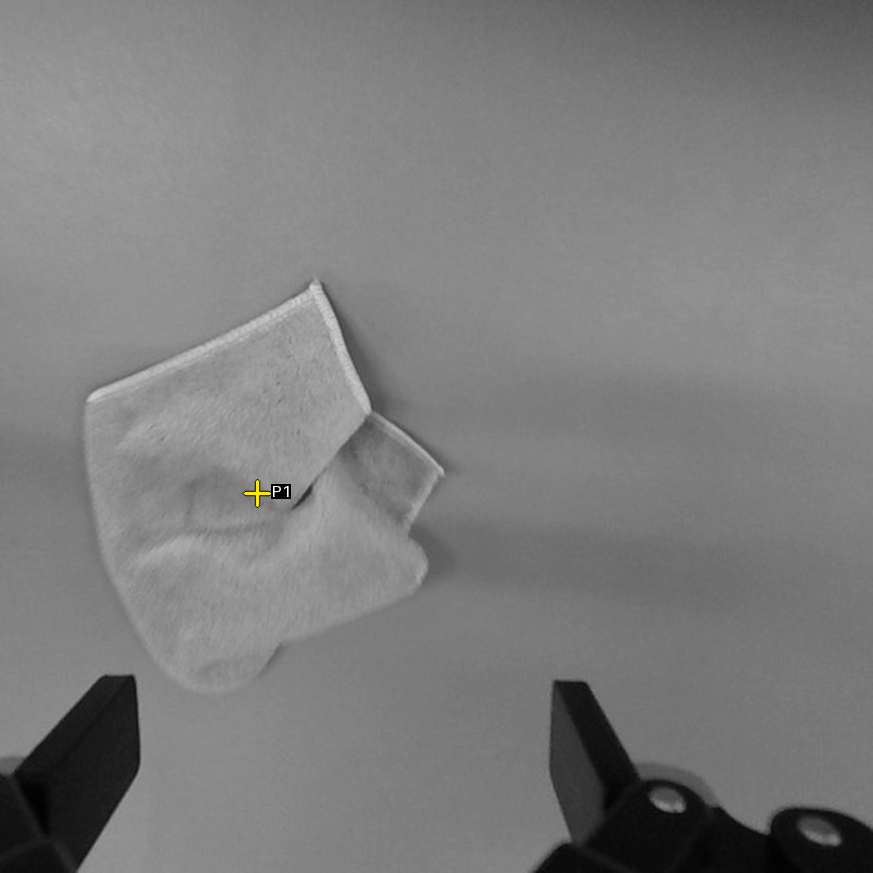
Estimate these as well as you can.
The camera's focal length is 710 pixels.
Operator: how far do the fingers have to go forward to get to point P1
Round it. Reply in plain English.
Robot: Something like 9 in.
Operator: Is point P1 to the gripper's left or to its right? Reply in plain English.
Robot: Left, that's it.
